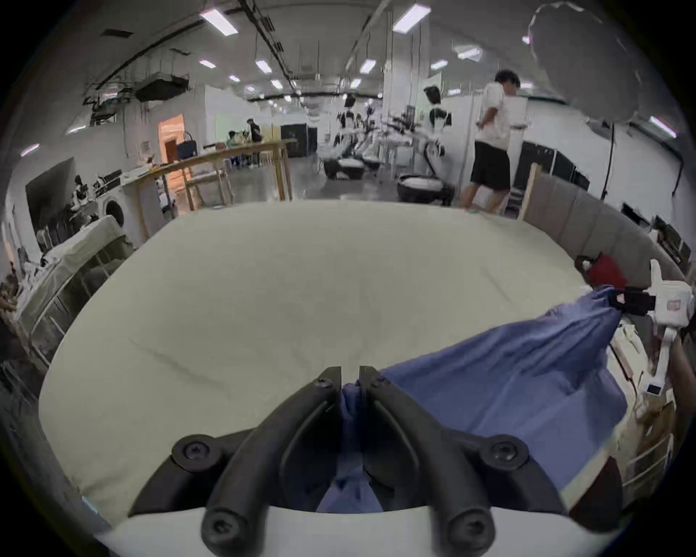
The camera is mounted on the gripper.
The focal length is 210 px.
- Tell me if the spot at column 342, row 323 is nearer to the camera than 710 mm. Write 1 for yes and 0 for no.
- 1
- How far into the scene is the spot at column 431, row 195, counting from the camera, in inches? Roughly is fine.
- ~85 in
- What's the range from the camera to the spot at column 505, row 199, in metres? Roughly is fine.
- ~2.06 m
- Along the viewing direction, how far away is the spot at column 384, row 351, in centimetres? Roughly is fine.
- ~30 cm
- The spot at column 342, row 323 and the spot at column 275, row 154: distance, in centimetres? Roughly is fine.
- ~155 cm
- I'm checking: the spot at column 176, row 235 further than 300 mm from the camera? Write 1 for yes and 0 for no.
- 1
